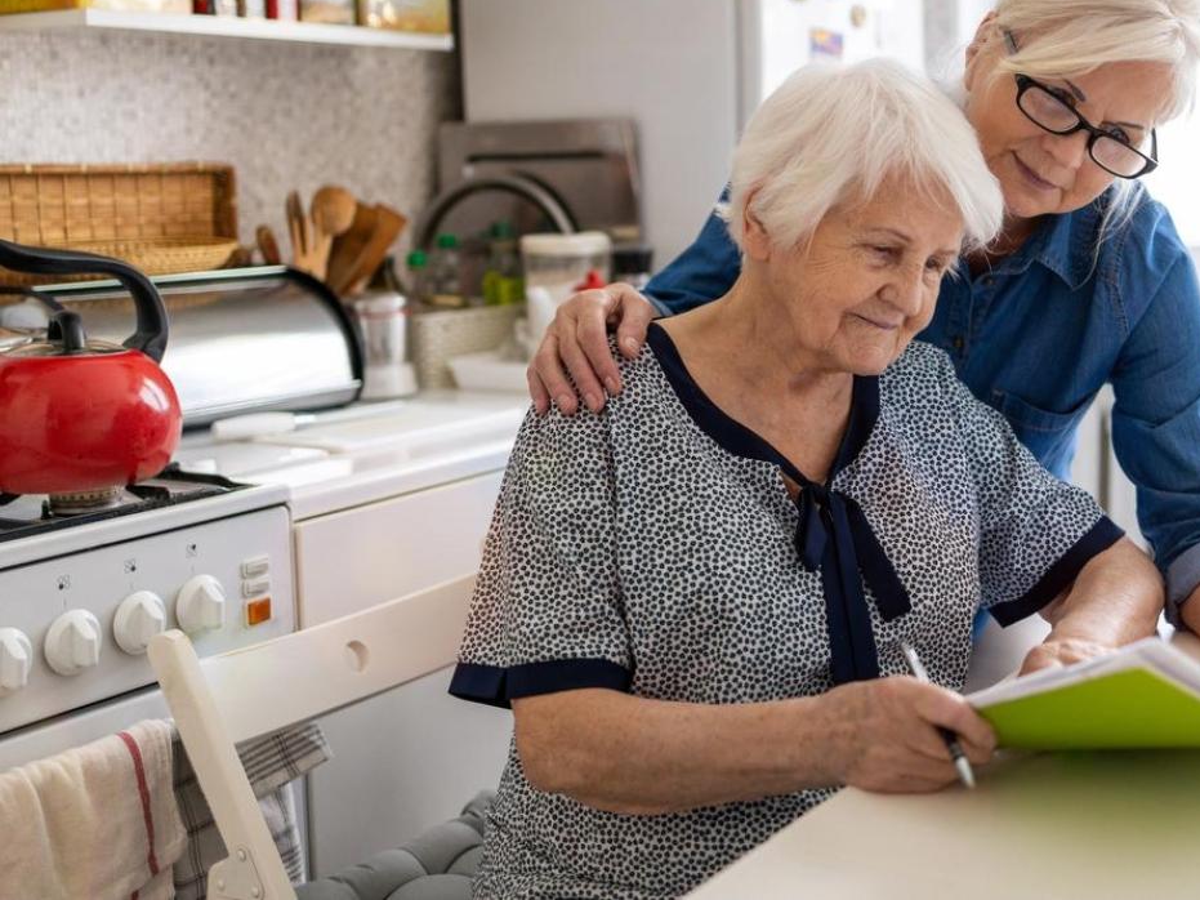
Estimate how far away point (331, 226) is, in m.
2.562
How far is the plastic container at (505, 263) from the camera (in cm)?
277.3
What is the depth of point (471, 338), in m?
2.600
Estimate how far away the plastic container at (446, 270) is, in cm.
282.6
